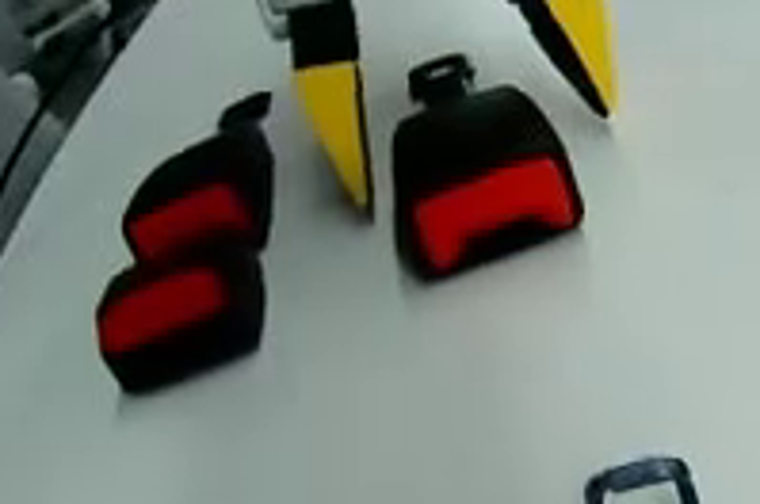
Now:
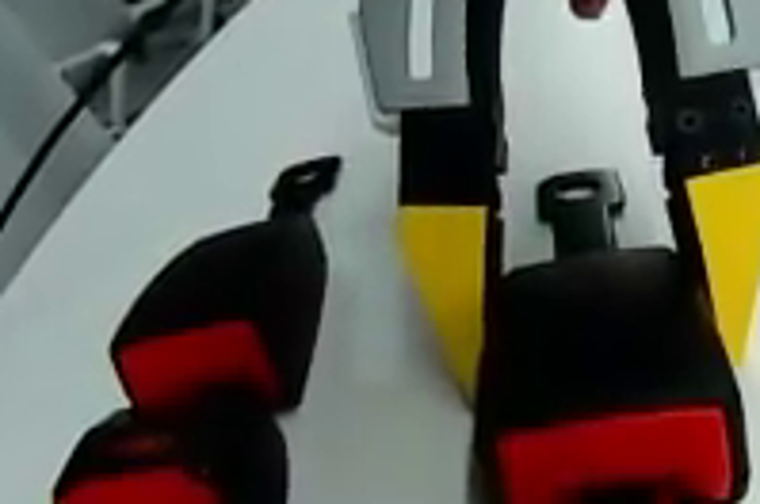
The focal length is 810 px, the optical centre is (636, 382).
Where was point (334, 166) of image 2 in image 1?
[265, 98]
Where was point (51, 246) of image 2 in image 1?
[35, 210]
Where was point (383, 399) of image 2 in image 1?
[329, 224]
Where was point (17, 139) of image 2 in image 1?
out of view
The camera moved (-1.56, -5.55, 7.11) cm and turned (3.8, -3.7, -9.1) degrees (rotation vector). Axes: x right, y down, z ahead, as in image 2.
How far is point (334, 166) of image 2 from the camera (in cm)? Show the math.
In image 1: (265, 98)
Lens distortion: too large to triangulate
Estimated depth ≈ 30.0 cm
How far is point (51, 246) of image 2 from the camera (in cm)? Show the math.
In image 1: (35, 210)
Lens distortion: too large to triangulate
Estimated depth ≈ 30.2 cm
